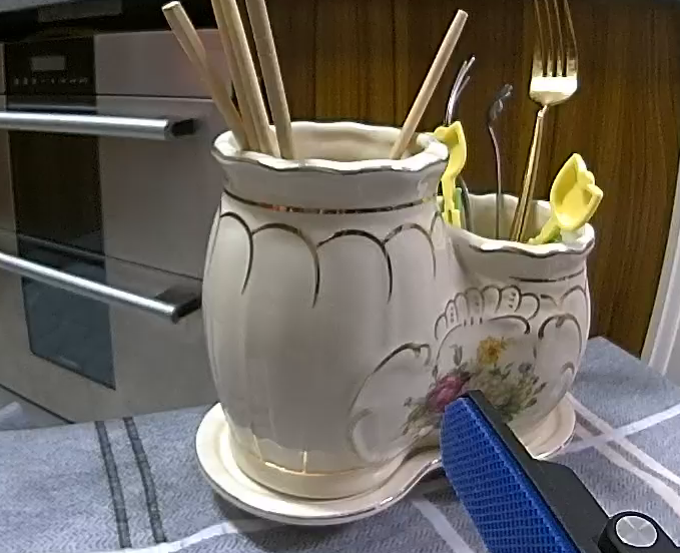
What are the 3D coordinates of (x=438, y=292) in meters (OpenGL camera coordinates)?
(0.035, -0.006, -0.216)

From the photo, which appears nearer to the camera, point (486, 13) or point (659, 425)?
point (659, 425)

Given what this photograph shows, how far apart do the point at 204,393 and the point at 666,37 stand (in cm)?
65.0

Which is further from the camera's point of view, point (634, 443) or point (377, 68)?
point (377, 68)

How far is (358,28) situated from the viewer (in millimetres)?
543

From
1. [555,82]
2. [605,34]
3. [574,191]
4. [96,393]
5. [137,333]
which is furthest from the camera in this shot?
[96,393]

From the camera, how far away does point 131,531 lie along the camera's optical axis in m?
0.228

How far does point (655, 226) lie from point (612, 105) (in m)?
0.109

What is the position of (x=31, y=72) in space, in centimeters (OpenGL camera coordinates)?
(-40.7, 27.6, -72.1)

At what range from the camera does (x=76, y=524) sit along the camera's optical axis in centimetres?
22.4

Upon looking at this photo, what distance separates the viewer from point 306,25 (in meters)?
0.559

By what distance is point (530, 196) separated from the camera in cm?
29.2

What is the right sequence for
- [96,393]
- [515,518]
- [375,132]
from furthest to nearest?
[96,393] → [375,132] → [515,518]

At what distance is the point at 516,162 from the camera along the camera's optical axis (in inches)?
20.73

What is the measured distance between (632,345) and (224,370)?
0.439m

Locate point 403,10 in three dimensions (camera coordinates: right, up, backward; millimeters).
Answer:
(65, 236, -521)

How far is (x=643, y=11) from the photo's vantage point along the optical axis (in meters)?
0.437

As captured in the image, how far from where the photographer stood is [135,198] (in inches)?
28.06

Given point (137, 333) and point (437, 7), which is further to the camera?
point (137, 333)

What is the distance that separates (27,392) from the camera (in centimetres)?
95.0

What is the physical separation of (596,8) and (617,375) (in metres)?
0.292

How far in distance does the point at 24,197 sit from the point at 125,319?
0.787 ft

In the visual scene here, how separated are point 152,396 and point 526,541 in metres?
0.788
